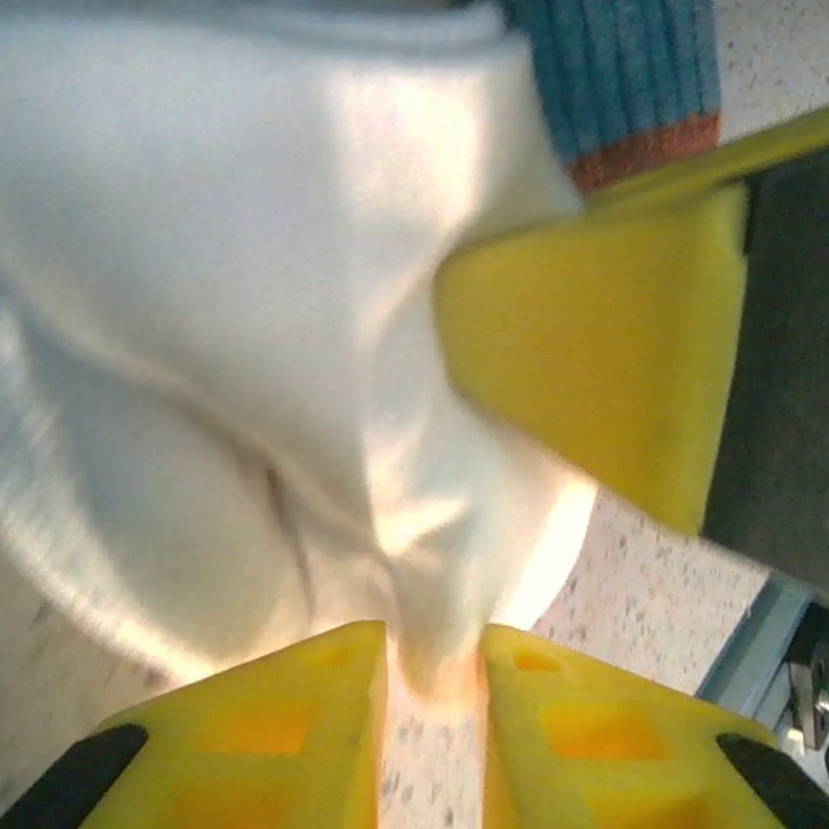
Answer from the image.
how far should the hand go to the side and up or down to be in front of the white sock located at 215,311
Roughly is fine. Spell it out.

Left: two centimetres / up: five centimetres.

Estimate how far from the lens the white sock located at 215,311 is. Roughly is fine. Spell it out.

Seven centimetres.

